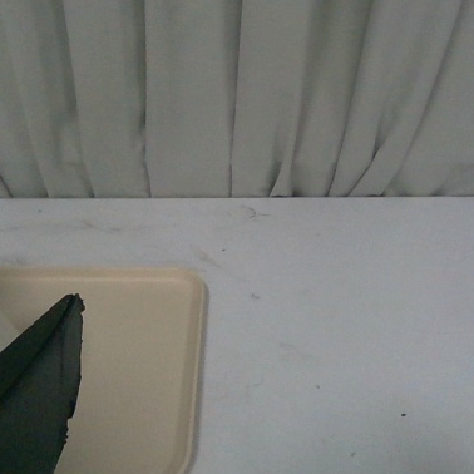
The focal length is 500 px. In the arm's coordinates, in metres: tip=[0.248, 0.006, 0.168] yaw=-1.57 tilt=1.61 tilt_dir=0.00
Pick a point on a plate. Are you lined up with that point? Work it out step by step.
Plate: at (137, 355)
Spot straight below the gripper: below the picture
Gap right in the picture ≈ -0.083 m
Gap up in the picture ≈ 0.217 m
Picture right, in the arm's axes = (cos(yaw), sin(yaw)) = (cos(-1.57), sin(-1.57)) = (0.001, -1.000)
Picture up, in the arm's axes = (-sin(yaw), cos(yaw)) = (1.000, 0.001)
Move = gap right × picture right + gap up × picture up = -0.083 × (0.001, -1.000) + 0.217 × (1.000, 0.001) = (0.217, 0.083) m
New position = tip + move = (0.248, 0.006) + (0.217, 0.083) = (0.465, 0.089) m
Length of the move = √(0.217² + 0.083²) = 0.232 m
Lined up (within 0.02 m)? 0.232 ≥ 0.02, so no
